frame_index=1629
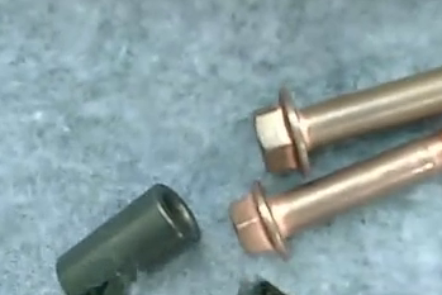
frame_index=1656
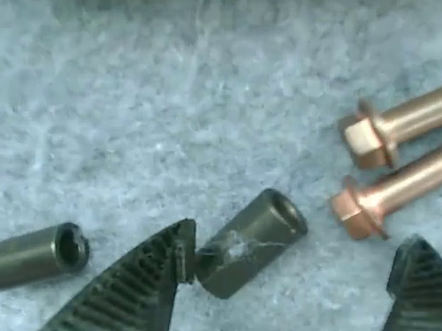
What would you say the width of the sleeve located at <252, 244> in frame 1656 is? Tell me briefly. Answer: Maybe 1.7 cm.
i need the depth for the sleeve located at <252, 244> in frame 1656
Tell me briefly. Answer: Around 11.7 cm.
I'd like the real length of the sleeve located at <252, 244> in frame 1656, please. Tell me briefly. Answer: Somewhere around 3.7 cm.
